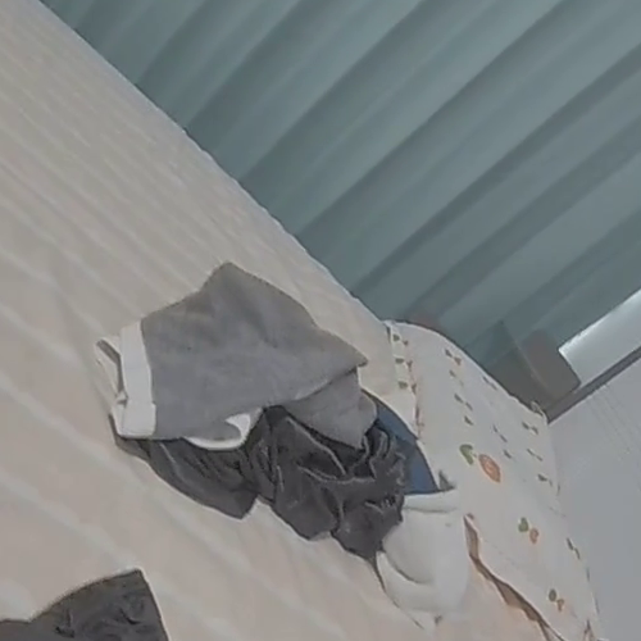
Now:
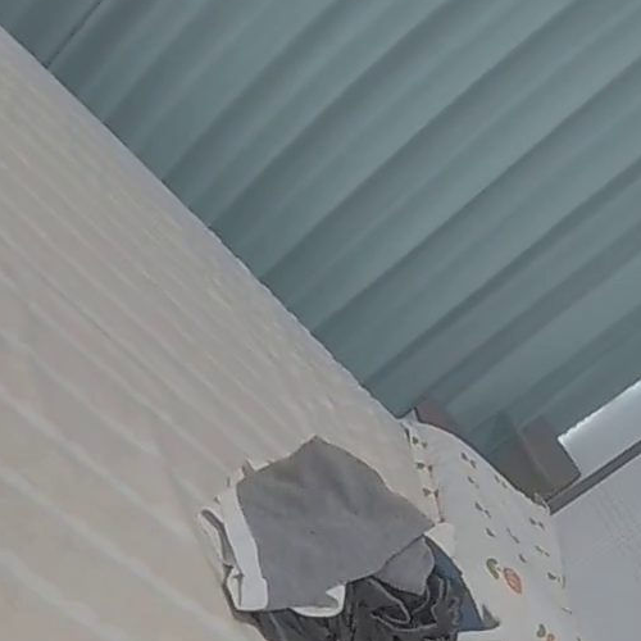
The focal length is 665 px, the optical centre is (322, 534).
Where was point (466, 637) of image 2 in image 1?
[414, 501]
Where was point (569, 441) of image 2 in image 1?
[571, 351]
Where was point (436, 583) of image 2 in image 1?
[377, 437]
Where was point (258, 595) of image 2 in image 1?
[145, 420]
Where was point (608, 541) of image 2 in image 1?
[609, 448]
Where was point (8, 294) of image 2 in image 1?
out of view
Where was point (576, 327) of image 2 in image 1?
[575, 230]
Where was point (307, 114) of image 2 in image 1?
[281, 10]
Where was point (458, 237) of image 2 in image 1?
[445, 135]
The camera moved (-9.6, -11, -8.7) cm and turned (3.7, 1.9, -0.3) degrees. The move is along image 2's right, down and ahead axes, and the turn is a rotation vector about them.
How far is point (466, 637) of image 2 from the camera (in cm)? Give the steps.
Match in image 1: (414, 501)
Lens distortion: small
Corrected for the turn = (414, 501) rotated by (-3.7, -1.9, 0.3) degrees = (392, 544)
Disparity in y = 544 - 637 = -93 px
Pixels from centre = 544 - 534 = 10 px
Depth = (focal length · move down - pixels from centre · move ahead) / disparity = (665 · (-11) - 10 · (-8.7)) / (-93) = (-7315 - (-87)) / (-93) = -7228 / (-93) = 77.7 cm
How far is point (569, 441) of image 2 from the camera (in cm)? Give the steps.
Match in image 1: (571, 351)
Lens distortion: too large to triangulate
Depth ≈ 186.3 cm
